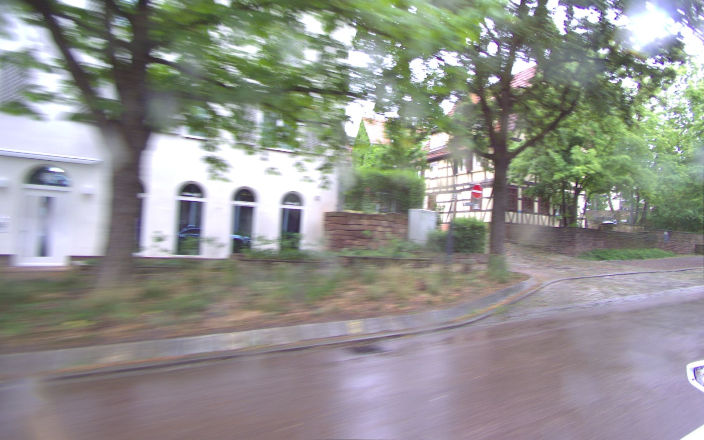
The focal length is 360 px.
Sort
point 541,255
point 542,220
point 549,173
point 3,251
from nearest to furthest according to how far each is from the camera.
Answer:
point 3,251
point 541,255
point 549,173
point 542,220

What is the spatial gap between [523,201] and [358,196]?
53.7 feet

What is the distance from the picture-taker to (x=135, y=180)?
19.8 feet

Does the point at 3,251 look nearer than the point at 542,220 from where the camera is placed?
Yes

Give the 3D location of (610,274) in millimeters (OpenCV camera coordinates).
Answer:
(8522, 1661, 12030)

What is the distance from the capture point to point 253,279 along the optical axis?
637 centimetres

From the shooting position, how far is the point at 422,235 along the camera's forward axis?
15084 mm

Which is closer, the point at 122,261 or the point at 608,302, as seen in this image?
the point at 122,261

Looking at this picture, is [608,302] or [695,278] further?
[695,278]

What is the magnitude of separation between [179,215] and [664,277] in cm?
1603

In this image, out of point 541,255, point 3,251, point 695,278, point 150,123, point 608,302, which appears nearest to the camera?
point 150,123

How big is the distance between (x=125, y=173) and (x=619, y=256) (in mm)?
20885

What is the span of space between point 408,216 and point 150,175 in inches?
373

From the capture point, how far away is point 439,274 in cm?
743

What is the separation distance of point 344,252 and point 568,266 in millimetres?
8211

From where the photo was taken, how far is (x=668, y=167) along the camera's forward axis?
18186 millimetres

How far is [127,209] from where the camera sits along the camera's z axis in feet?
19.5

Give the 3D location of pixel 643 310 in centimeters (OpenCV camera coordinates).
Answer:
(557, 162, 696)

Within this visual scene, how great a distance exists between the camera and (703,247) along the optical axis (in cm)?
2328

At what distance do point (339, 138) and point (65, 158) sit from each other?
857cm

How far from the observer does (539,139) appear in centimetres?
1195

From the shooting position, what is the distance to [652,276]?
1177 centimetres

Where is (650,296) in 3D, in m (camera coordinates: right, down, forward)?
(6.71, 1.61, 8.20)
